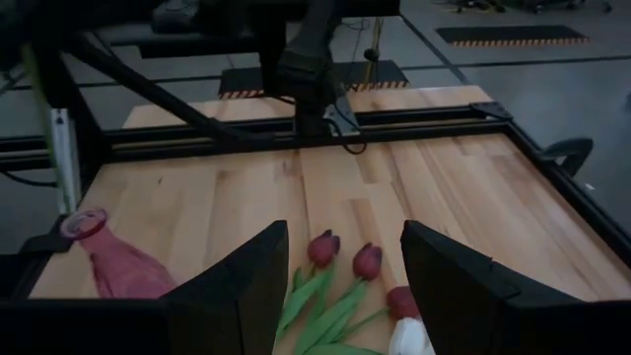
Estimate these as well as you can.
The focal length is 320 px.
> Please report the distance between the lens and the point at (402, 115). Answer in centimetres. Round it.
60 centimetres
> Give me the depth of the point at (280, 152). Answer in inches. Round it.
22 inches
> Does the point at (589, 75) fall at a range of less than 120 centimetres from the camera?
no
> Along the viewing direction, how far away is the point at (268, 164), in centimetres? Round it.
53 centimetres
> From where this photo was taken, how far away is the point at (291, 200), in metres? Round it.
0.47 metres
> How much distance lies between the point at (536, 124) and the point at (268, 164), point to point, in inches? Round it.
84 inches
